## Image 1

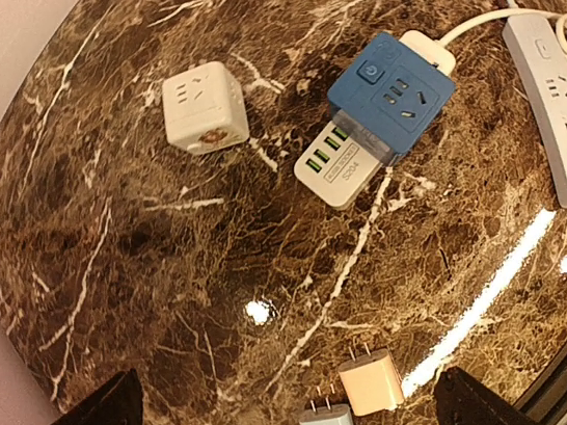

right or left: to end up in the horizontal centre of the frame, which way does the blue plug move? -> left
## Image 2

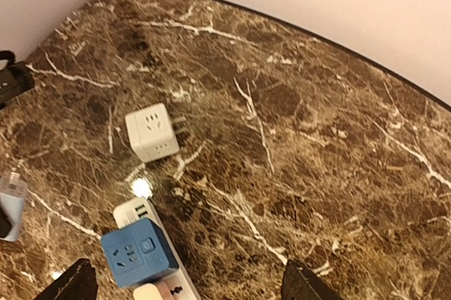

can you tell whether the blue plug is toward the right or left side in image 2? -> left
